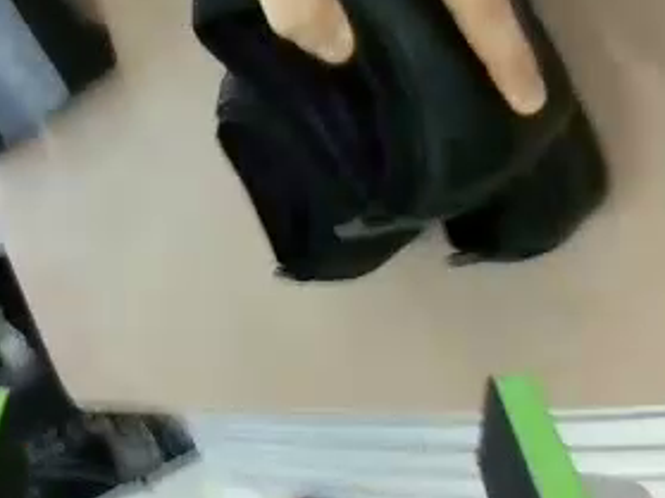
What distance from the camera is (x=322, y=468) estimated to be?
1.062 meters

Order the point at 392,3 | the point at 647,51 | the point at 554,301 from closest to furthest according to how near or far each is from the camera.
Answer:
the point at 392,3
the point at 647,51
the point at 554,301

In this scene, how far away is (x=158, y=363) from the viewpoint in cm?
97.3

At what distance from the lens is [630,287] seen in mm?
476

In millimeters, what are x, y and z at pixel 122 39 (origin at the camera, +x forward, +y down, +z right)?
(777, -195, -195)

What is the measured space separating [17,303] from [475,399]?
1949mm

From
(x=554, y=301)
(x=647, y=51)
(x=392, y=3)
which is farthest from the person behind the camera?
(x=554, y=301)

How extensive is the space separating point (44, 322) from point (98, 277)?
26.6 cm

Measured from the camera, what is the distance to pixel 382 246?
53.9 centimetres

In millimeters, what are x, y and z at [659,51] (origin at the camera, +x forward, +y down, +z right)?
(410, -96, 167)

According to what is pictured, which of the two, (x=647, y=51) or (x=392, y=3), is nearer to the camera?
(x=392, y=3)

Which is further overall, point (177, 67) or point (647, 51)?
point (177, 67)

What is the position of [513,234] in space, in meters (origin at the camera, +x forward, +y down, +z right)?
(0.412, -0.006, 0.087)

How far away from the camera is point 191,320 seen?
87.5 centimetres

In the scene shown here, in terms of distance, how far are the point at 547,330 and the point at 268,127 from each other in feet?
0.706

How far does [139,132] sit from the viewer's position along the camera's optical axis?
81.6cm

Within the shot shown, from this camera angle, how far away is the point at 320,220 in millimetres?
522

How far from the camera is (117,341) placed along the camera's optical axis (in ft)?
3.403

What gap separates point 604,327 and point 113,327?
2.265ft

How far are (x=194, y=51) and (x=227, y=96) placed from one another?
0.616ft

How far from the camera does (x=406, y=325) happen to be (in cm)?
63.1

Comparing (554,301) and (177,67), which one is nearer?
(554,301)

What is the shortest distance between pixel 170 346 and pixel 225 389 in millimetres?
96
